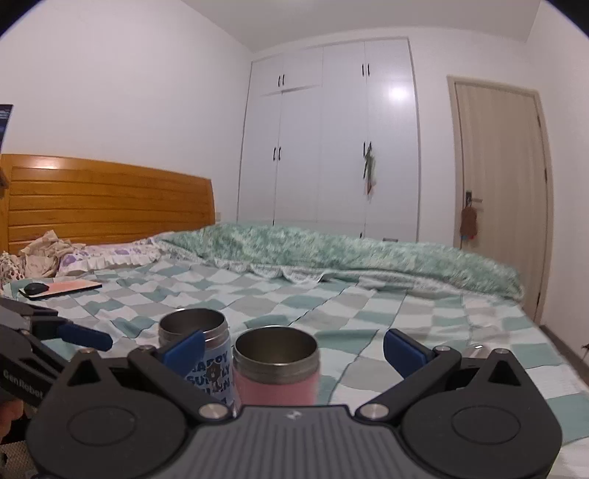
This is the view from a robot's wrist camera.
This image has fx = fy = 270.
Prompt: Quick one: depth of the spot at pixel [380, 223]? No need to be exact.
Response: 213 centimetres.

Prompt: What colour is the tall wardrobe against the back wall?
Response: White

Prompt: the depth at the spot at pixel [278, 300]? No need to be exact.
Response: 77 centimetres.

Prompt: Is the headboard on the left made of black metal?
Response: No, the headboard is brown and looks like wood.

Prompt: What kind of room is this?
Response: A bedroom

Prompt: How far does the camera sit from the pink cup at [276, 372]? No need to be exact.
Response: 21 centimetres.

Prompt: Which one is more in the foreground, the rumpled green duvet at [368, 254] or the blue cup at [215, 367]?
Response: The blue cup.

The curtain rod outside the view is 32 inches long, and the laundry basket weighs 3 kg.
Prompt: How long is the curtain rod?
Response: 32 inches

